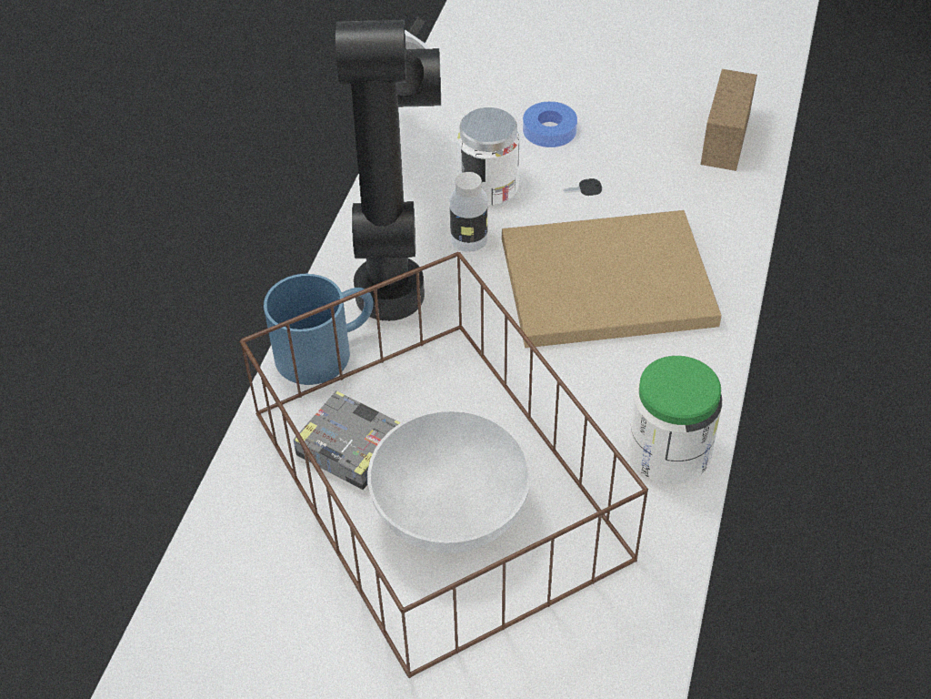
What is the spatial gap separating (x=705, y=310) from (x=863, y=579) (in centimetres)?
70.7

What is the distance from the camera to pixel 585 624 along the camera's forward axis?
1.218m

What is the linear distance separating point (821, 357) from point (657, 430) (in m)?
1.062

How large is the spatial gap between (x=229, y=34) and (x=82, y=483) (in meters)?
1.212

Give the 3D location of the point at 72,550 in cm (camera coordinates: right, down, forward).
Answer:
(-60.4, 30.8, 199.9)

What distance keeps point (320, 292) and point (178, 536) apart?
307mm

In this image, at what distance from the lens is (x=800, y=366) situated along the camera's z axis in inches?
87.35

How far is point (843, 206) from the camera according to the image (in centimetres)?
247.9

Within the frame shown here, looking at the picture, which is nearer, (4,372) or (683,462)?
(683,462)

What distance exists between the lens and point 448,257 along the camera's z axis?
1.370 metres

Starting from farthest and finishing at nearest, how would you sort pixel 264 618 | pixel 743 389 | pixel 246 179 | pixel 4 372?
pixel 246 179
pixel 4 372
pixel 743 389
pixel 264 618

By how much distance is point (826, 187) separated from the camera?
8.252 feet

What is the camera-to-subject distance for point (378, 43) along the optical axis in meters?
1.258

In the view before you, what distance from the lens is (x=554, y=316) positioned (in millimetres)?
1448

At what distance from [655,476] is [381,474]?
10.89 inches

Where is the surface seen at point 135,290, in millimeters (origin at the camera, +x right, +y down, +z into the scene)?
(-600, -106, 2361)

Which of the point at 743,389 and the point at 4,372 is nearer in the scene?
the point at 743,389

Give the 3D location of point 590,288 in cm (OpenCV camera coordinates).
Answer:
(14.2, -7.0, 147.6)

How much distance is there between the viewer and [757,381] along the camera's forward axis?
2.198m

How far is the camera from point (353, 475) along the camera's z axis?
131.2 cm

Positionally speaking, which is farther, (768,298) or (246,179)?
(246,179)

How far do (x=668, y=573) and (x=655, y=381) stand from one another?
18.5cm

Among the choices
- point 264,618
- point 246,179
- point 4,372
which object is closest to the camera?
point 264,618
